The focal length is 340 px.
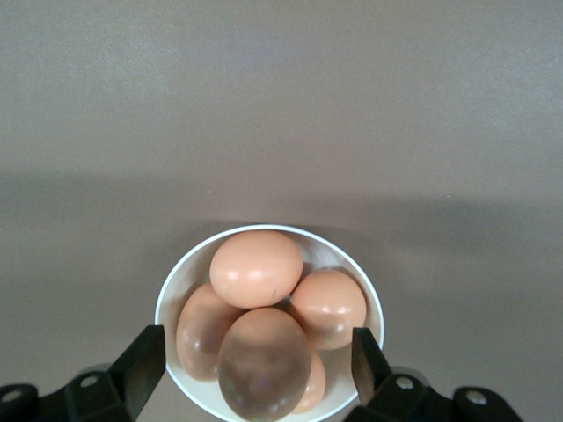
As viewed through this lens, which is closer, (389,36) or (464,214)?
(389,36)

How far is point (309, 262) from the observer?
0.196 metres

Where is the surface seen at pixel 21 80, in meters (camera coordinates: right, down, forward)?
(-0.155, -0.078, 0.199)

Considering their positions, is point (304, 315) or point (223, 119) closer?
point (304, 315)

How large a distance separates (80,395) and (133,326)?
0.140m

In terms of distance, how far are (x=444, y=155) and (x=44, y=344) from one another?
29.5 cm

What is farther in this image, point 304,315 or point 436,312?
point 436,312

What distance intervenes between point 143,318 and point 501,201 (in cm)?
24.2

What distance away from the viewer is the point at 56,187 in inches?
8.36

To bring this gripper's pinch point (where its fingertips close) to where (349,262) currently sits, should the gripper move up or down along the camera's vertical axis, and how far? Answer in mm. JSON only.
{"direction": "up", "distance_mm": 33}

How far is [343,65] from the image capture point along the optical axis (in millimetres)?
192

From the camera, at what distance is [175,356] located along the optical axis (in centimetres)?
19.0

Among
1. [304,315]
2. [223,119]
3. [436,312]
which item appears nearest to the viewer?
[304,315]

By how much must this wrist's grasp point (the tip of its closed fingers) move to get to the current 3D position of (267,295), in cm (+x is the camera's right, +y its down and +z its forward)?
(0.3, -1.8, 0.8)

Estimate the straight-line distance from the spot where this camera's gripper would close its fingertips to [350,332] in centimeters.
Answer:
4.8

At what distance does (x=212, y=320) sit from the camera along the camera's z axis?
0.180 m

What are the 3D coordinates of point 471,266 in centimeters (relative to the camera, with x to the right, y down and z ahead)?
(11.9, 3.5, 21.5)

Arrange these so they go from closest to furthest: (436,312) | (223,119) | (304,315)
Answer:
(304,315) < (223,119) < (436,312)

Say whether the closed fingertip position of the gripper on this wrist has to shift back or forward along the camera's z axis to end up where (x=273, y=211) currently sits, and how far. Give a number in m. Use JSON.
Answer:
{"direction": "forward", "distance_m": 0.047}

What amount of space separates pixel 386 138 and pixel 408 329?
0.126 m

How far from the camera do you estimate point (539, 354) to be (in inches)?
8.93

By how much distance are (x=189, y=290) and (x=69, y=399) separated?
0.097 m

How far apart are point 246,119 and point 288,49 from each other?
0.045 meters

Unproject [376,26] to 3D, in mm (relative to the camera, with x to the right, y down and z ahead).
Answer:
(52, -103, 187)

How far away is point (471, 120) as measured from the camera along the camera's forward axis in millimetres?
196

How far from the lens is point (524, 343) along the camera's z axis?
225 millimetres

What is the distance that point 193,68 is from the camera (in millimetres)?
195
